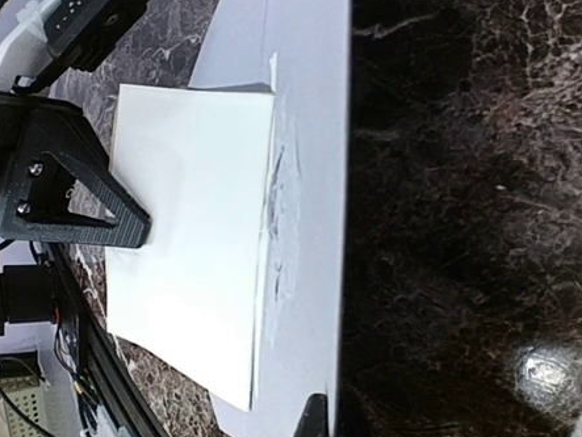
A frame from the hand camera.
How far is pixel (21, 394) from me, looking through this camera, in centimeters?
around 63.0 centimeters
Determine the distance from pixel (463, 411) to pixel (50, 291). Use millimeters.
around 433 millimeters
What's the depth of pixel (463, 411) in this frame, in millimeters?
around 107 millimeters
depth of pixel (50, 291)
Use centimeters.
around 42.2 centimeters
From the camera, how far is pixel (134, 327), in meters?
around 0.217 meters
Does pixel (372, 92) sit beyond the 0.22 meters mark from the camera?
no
